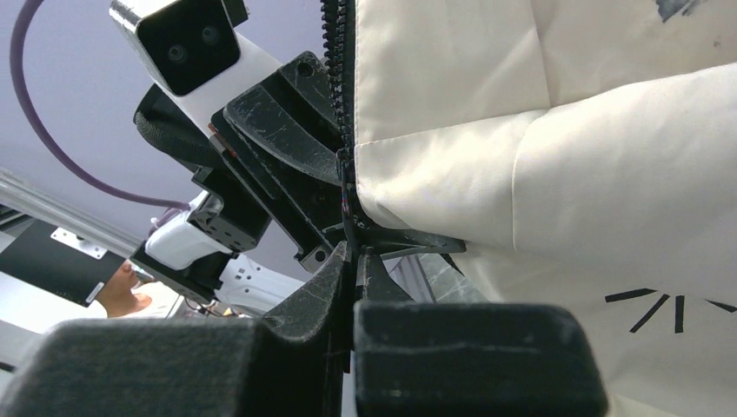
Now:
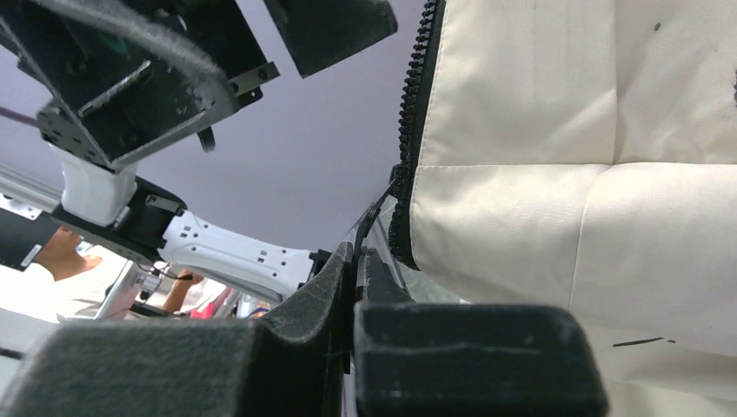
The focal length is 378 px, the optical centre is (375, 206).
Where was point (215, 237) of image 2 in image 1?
[266, 279]
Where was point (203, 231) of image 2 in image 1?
[256, 273]
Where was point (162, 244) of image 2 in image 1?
[218, 285]
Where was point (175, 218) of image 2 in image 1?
[231, 261]
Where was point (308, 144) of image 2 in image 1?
hidden
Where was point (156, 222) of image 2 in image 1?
[215, 265]
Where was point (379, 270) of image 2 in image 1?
on the gripper
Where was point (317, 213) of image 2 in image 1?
hidden
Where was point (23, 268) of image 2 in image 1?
[87, 304]
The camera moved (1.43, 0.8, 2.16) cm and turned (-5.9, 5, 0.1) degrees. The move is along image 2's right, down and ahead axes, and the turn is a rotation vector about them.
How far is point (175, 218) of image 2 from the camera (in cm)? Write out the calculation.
Match in image 1: (231, 261)
Lens distortion: small
Corrected for the turn = (231, 261) rotated by (5.9, -5, -0.1) degrees = (194, 223)
Shift in x = 194 - 175 = 19 px
Pixels from centre = 194 - 375 = -181 px
Depth = (focal length * move right - pixels from centre * move ahead) / shift = (378 * 1.43 - (-181) * 2.16) / 19 = (540.54 - (-390.96)) / 19 = 931.5 / 19 = 49.0 cm
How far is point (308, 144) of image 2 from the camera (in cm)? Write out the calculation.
Match in image 1: hidden, so can't triangulate
Depth by eye: about 73.3 cm
